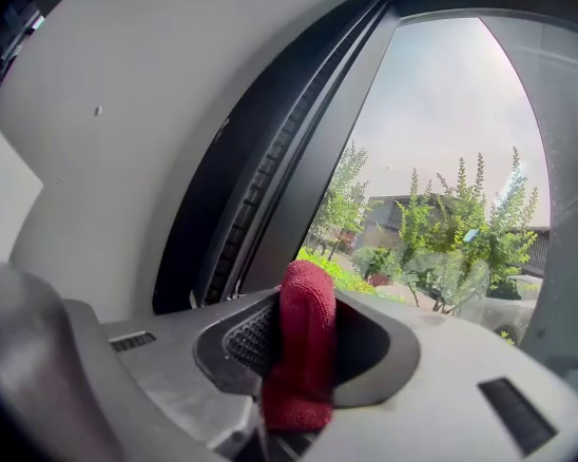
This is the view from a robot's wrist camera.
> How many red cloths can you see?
Just one
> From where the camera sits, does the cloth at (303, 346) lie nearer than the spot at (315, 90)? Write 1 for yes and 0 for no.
1
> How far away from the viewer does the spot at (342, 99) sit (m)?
Approximately 0.147 m.
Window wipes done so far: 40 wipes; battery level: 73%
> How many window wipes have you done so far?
40 wipes
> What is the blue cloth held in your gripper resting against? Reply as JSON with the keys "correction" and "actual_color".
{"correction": "The cloth at your gripper is not blue", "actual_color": "red"}
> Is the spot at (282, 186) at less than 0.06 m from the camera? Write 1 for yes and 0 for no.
0
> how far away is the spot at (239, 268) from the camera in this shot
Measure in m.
Approximately 0.142 m.
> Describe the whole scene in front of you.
A gripper with pale and dark parts fills the lower part of the view, with a piece of fuzzy fabric at its centre. Behind it is a dark-framed window or glass door next to a plain pale wall. Through the glass there are leafy green bushes, a building and a bright, hazy sky.
